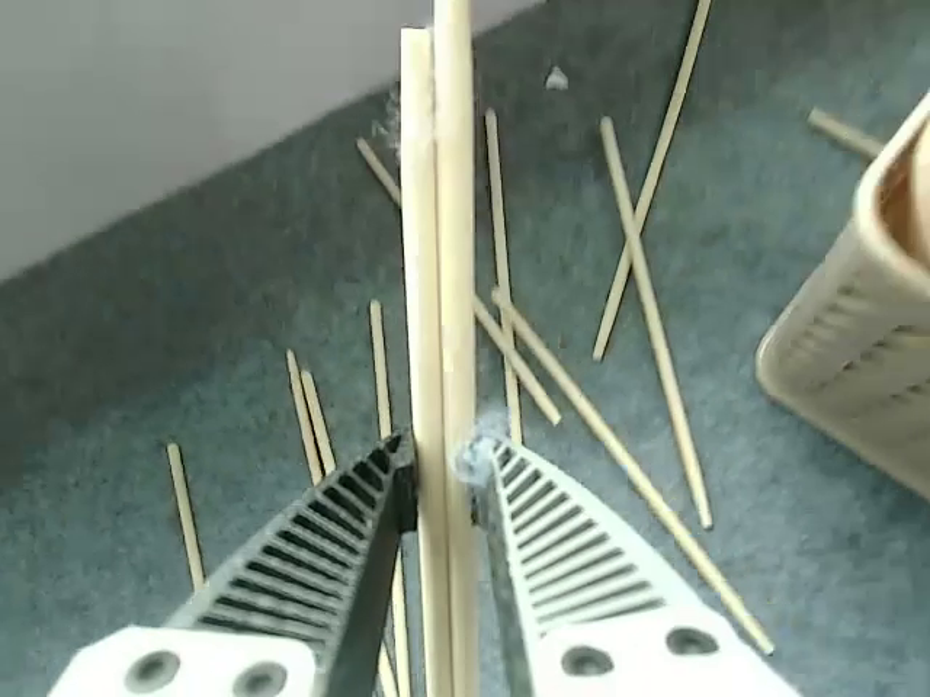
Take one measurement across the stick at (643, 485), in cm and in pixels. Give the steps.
True span ≈ 19.5 cm
Endpoints: (495, 291), (771, 652)
Span in pixels = √((771 - 495)² + (652 - 291)²) = 454 px
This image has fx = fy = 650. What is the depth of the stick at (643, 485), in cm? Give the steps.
Distance from the camera = focal length · true span / span in pixels = 650 · 19.5 / 454 = 27.9 cm
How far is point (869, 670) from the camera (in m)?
0.25
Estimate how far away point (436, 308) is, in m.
0.12
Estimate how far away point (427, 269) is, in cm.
11.9
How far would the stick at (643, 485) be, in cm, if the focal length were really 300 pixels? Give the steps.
Distance from the camera = focal length · true span / span in pixels = 300 · 19.5 / 454 = 12.9 cm
